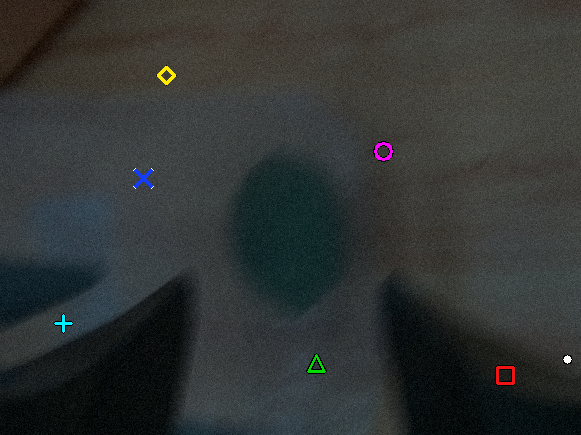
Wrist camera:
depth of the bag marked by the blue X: 350 mm
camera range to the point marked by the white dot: 261 mm
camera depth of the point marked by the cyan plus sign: 362 mm
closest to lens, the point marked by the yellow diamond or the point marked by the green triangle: The point marked by the green triangle
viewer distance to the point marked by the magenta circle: 299 mm
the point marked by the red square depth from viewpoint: 79 mm
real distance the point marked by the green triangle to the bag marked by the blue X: 173 mm
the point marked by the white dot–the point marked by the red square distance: 220 mm
